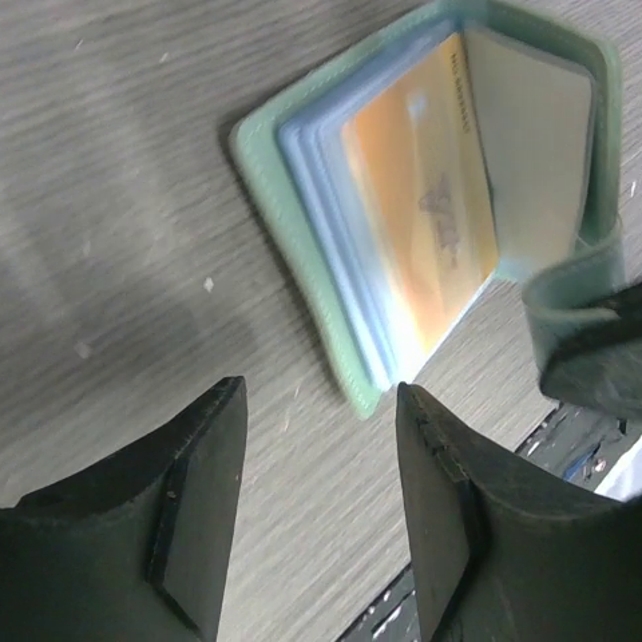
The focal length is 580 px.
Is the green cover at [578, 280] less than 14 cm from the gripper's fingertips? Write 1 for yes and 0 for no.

1

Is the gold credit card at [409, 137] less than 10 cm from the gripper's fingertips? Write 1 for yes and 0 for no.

1

